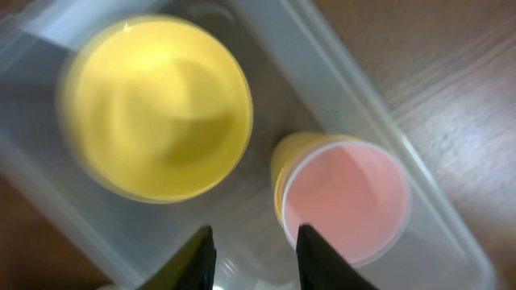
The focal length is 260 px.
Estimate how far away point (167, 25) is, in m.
0.166
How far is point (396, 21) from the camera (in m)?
0.242
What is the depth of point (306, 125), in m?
0.250
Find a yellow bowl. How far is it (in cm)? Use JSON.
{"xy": [155, 105], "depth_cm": 21.7}
